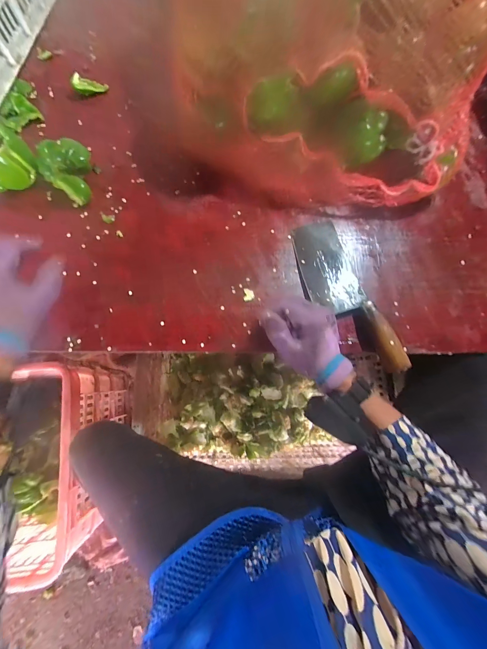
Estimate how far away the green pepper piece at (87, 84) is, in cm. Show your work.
Edges: (71, 77), (107, 92)
True size ~ 6.7 cm
Apparent size = sqrt((107 - 71)**2 + (92 - 77)**2) = 39 px
Focal length ~ 260 px
Depth = focal length * true size / apparent size = 260 * 6.7 / 39 = 44.7 cm
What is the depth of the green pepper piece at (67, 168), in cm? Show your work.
Edges: (76, 141), (76, 207)
True size ~ 9.6 cm
Apparent size = 207 - 141 = 66 px
Depth = focal length * true size / apparent size = 260 * 9.6 / 66 = 37.8 cm
